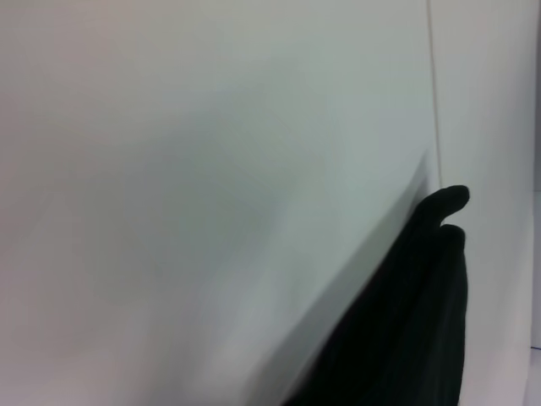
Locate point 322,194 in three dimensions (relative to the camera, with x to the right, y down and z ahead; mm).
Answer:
(24, -5, 211)

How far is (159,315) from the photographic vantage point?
0.439 feet

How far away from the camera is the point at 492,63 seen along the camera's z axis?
1.652 feet

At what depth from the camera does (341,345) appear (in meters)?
0.228

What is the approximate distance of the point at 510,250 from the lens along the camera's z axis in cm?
72.6

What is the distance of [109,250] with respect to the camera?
11.8 cm

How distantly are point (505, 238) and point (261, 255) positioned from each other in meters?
0.584

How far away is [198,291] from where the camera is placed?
0.481ft

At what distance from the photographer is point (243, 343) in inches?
6.65

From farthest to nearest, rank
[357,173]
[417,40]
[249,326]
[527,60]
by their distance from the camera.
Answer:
[527,60] → [417,40] → [357,173] → [249,326]

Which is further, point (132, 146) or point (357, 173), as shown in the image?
point (357, 173)

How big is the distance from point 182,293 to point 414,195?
21.9 cm

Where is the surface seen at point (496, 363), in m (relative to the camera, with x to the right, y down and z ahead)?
(0.305, 0.207, 0.684)

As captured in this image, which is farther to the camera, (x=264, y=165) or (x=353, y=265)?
(x=353, y=265)

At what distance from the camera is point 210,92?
0.475 feet

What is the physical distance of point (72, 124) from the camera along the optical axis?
0.108 meters

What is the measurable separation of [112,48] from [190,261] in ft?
0.194

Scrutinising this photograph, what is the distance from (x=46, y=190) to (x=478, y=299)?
518 mm

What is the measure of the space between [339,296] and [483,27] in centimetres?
33.2

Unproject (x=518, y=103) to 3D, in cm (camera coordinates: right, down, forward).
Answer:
(32.8, -13.3, 67.3)

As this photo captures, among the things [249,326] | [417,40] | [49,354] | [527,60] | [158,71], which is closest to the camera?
[49,354]

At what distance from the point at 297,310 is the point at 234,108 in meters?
0.086
